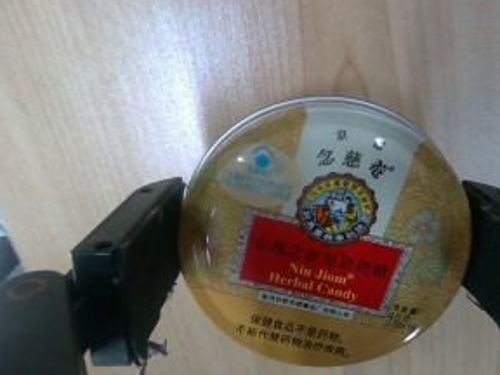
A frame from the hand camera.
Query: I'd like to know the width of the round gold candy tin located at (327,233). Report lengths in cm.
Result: about 6.3 cm
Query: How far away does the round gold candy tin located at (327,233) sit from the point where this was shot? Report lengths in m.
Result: about 0.080 m
